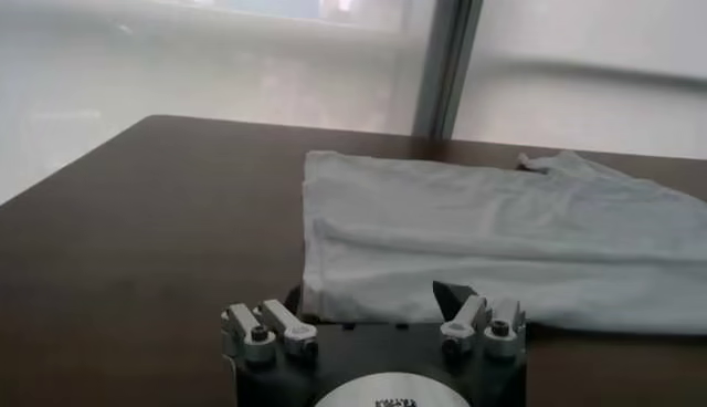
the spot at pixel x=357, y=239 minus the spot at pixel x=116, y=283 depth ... 75 millimetres.
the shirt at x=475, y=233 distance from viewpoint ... 359 millimetres.
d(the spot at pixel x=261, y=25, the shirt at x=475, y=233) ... 607 millimetres.
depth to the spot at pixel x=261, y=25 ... 718 millimetres.
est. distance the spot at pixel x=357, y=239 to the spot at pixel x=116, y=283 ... 185 millimetres.
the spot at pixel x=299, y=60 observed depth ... 756 millimetres.
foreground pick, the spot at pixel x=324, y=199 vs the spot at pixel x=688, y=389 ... The spot at pixel x=688, y=389.
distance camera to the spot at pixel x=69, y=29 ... 680 millimetres.
